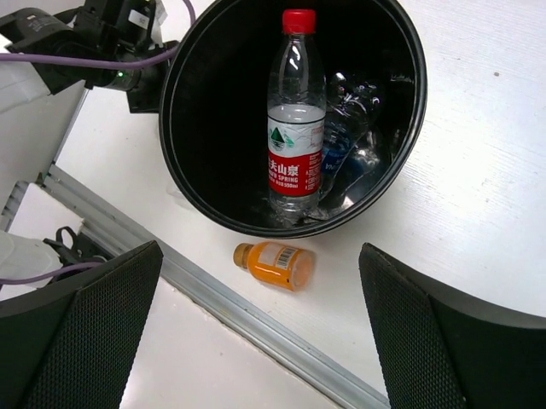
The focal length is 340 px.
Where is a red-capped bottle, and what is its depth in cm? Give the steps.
Position in the image: (296, 97)
Edges: (268, 115), (324, 115)
Apparent span = 324 − 268 = 56 px
True span ≈ 6.0 cm
Distance from the camera = focal length × true span / apparent span = 340 × 6.0 / 56 = 36.4 cm
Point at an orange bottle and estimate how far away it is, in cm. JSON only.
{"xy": [277, 264], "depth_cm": 47.1}
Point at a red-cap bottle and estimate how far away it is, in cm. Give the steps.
Position in the image: (299, 21)
Edges: (282, 21), (316, 21)
Apparent span = 316 − 282 = 34 px
True span ≈ 3.1 cm
Distance from the camera = focal length × true span / apparent span = 340 × 3.1 / 34 = 31.0 cm
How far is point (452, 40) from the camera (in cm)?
48.6
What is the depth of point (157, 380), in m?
0.60
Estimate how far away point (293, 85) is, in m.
0.33
